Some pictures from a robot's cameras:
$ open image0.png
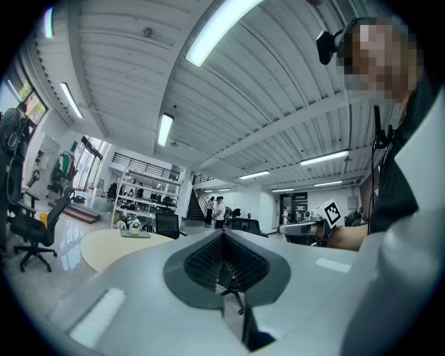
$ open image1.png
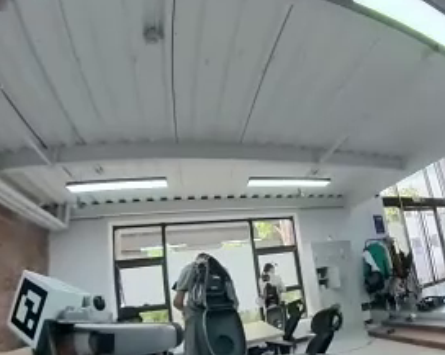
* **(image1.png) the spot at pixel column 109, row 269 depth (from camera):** 4.26 m
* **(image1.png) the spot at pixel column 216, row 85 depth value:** 2.19 m
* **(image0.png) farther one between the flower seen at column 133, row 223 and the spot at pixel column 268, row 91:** the spot at pixel column 268, row 91
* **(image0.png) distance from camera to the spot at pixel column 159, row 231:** 1.49 m
